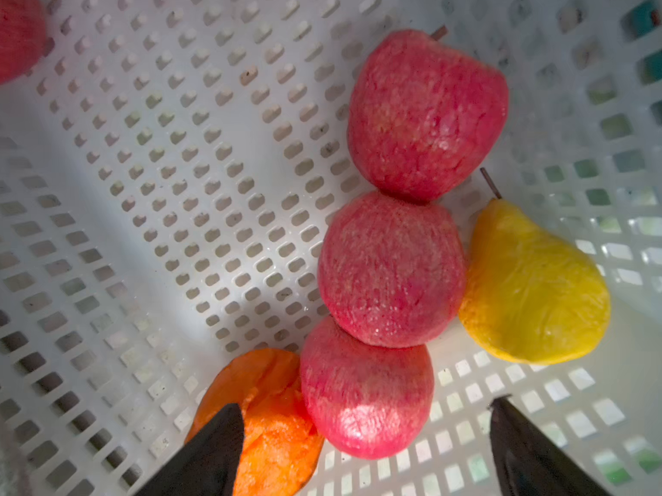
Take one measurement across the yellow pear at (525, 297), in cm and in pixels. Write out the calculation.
Actual size ≈ 4.9 cm
Opposite edges: (489, 352), (565, 240)
Apparent size = √((565 - 489)² + (352 - 240)²) = 135 px
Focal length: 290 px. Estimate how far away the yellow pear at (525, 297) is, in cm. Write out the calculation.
Distance = focal length · actual size / apparent size = 290 · 4.9 / 135 = 10.5 cm
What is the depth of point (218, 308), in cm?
17.2
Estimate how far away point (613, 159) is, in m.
0.09
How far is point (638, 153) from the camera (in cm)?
8.1
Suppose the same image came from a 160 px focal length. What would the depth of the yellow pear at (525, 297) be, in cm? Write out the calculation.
Distance = focal length · actual size / apparent size = 160 · 4.9 / 135 = 5.8 cm
